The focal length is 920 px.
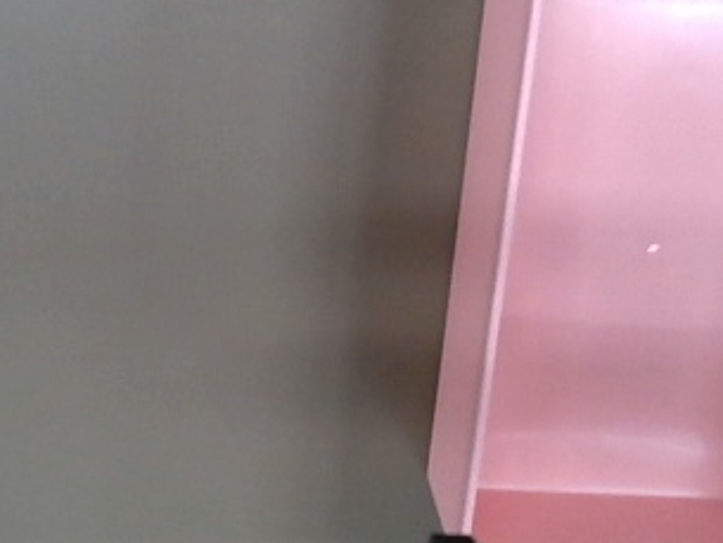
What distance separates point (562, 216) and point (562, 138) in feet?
0.145

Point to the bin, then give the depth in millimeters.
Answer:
(693,283), 562 millimeters

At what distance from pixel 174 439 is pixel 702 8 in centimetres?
37.9

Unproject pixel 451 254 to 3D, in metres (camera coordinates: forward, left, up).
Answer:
(0.532, -0.049, 0.010)

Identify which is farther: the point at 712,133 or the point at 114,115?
the point at 712,133

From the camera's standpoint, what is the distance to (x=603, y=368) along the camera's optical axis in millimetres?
567

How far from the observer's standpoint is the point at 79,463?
52.5 centimetres

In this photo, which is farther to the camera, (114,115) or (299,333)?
(299,333)

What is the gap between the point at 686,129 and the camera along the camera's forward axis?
535 millimetres

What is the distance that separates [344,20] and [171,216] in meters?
0.141

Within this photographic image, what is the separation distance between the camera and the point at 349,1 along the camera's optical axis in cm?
48.4

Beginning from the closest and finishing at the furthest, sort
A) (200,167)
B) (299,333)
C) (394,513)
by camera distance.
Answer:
(200,167) → (299,333) → (394,513)

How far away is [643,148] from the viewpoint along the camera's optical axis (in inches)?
21.02

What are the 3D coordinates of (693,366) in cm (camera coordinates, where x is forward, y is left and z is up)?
(57.6, -19.2, -5.5)

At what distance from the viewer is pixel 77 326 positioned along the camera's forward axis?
0.504 m

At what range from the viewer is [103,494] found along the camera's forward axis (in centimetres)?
53.3

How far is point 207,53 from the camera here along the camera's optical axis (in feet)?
1.565

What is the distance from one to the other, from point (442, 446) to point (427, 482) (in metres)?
0.046
